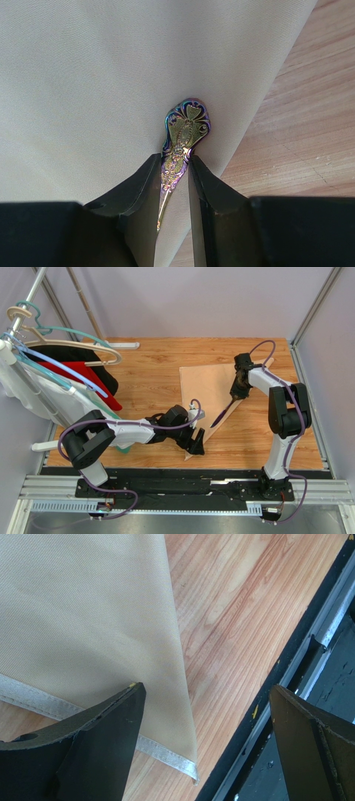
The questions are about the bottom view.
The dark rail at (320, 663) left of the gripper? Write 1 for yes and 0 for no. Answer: 0
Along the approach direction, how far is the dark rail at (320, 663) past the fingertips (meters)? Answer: Estimated 0.078 m.
